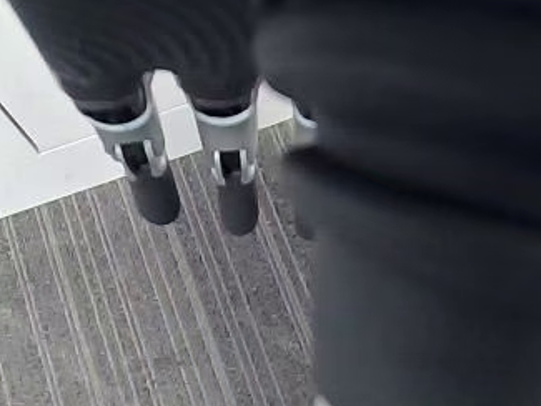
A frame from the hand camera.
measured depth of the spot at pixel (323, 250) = 6.6 centimetres
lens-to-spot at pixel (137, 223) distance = 64.9 centimetres
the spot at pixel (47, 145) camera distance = 60.6 centimetres
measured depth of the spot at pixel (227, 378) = 56.7 centimetres
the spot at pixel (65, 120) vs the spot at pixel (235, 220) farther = the spot at pixel (65, 120)
